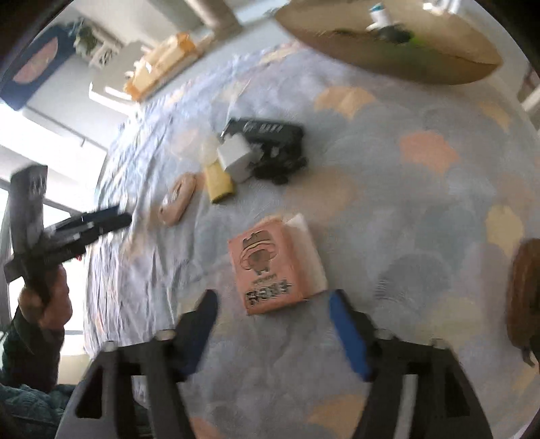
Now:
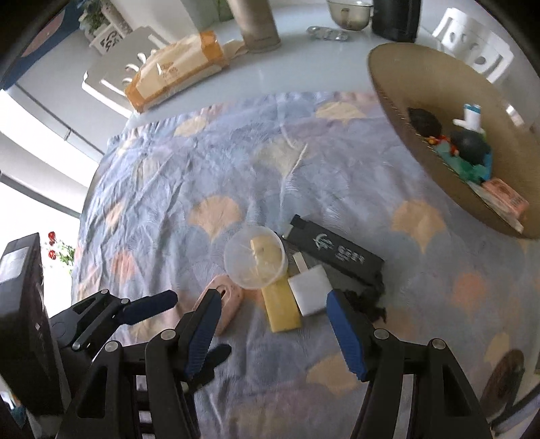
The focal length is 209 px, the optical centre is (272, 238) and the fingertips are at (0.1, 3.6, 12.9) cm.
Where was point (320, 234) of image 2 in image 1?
[247, 122]
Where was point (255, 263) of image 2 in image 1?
[205, 158]
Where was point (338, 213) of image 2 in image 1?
[267, 111]
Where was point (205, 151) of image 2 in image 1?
[181, 108]
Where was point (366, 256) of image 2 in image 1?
[285, 125]
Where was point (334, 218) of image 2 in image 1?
[264, 114]
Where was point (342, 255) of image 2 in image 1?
[262, 129]
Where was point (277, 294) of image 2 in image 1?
[215, 169]
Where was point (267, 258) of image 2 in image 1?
[210, 149]
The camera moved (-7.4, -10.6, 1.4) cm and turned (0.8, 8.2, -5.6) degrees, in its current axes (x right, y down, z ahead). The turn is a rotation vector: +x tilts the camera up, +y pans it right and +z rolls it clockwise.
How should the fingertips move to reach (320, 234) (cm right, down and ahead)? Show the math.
Match in image 1: (247, 122)
Lens distortion: too large to triangulate
Depth by eye ~ 15.7 cm
Right of the camera = (x - centre x) * depth / focal length = (320 - 272) * 15.7 / 209 = 3.6 cm
Down from the camera = (y - centre y) * depth / focal length = (234 - 238) * 15.7 / 209 = -0.3 cm
From the fingertips = (right, down, depth) - fingertips = (3.6, -0.3, 15.7) - (0.1, 3.6, 12.9) = (3.5, -3.9, 2.8) cm
Between the fingers? no
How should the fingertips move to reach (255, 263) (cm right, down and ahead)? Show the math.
Match in image 1: (205, 158)
Lens distortion: too large to triangulate
Depth by eye ~ 17.1 cm
Right of the camera = (x - centre x) * depth / focal length = (255 - 272) * 17.1 / 209 = -1.4 cm
Down from the camera = (y - centre y) * depth / focal length = (263 - 238) * 17.1 / 209 = 2.0 cm
From the fingertips = (right, down, depth) - fingertips = (-1.4, 2.0, 17.1) - (0.1, 3.6, 12.9) = (-1.5, -1.6, 4.2) cm
Between the fingers? no
